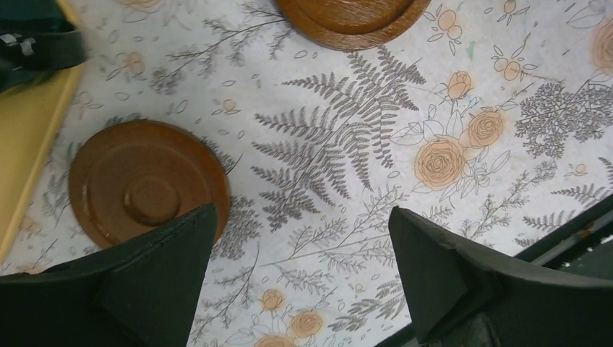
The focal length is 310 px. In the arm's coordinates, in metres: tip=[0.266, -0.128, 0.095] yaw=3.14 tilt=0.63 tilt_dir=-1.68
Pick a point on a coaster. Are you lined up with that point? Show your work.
Coaster: pixel (147, 173)
Going straight down, the gripper lands at: (296, 174)
Gap right in the image ≈ -0.103 m
Gap up in the image ≈ 0.005 m
Image right, in the arm's axes = (cos(yaw), sin(yaw)) = (cos(3.14), sin(3.14)) = (-1.000, 0.002)
Image up, in the arm's axes = (-sin(yaw), cos(yaw)) = (-0.002, -1.000)
Move = gap right × image right + gap up × image up = -0.103 × (-1.000, 0.002) + 0.005 × (-0.002, -1.000) = (0.103, -0.005) m
Goal = tip + move = (0.266, -0.128) + (0.103, -0.005) = (0.369, -0.133) m
Distance to move = √(0.103² + (-0.005)²) = 0.103 m
Lined up (within 0.02 m)? 0.103 ≥ 0.02, so no
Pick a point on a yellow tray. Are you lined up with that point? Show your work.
Yellow tray: pixel (32, 108)
Going straight down, the gripper lands at: (296, 174)
Gap right in the image ≈ -0.172 m
Gap up in the image ≈ 0.049 m
Image right, in the arm's axes = (cos(yaw), sin(yaw)) = (cos(3.14), sin(3.14)) = (-1.000, 0.002)
Image up, in the arm's axes = (-sin(yaw), cos(yaw)) = (-0.002, -1.000)
Move = gap right × image right + gap up × image up = -0.172 × (-1.000, 0.002) + 0.049 × (-0.002, -1.000) = (0.172, -0.049) m
Goal = tip + move = (0.266, -0.128) + (0.172, -0.049) = (0.438, -0.177) m
Distance to move = √(0.172² + (-0.049)²) = 0.179 m
Lined up (within 0.02 m)? 0.179 ≥ 0.02, so no
